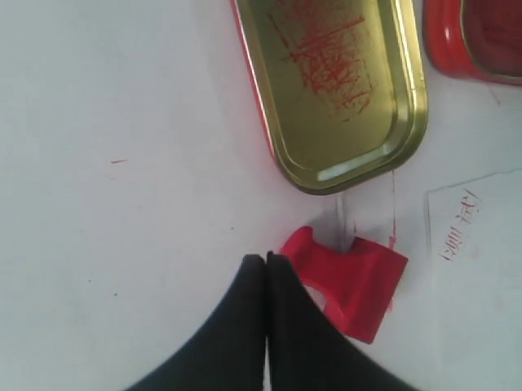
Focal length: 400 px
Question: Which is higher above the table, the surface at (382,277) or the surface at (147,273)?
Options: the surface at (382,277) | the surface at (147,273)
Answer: the surface at (382,277)

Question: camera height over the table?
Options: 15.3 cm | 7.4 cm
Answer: 15.3 cm

